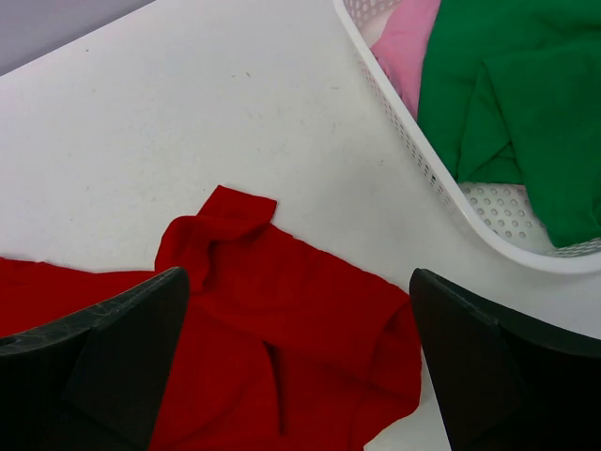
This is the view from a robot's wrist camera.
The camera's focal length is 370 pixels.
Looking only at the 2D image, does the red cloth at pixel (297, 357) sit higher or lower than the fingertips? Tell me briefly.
The red cloth at pixel (297, 357) is lower in the 2D image.
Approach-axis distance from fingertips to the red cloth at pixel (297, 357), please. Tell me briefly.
0.038 m or so.
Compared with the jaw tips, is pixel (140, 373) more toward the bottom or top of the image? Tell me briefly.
Pixel (140, 373) is closer to the bottom edge than the jaw tips.
